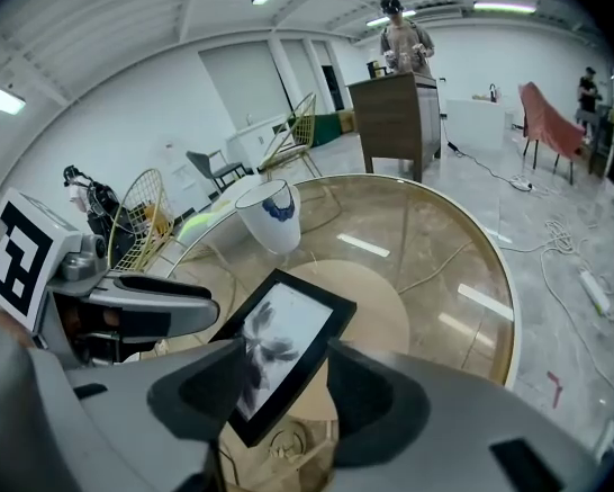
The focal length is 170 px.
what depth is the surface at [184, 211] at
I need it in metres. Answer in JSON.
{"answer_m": 2.362}
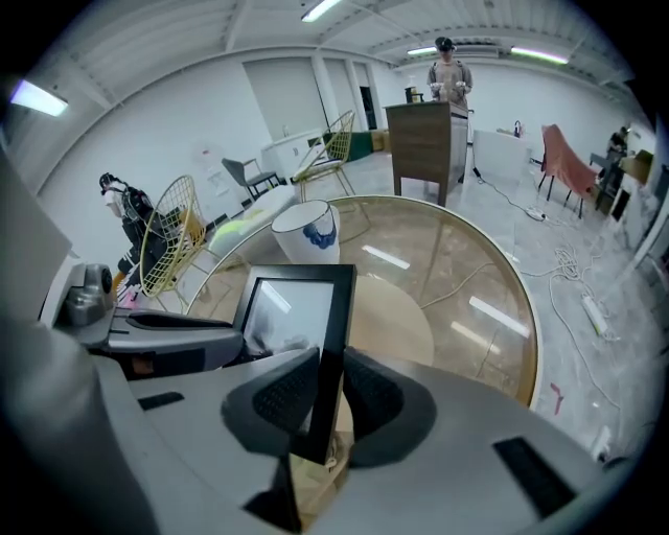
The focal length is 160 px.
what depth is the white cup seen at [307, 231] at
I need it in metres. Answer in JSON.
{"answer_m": 0.159}
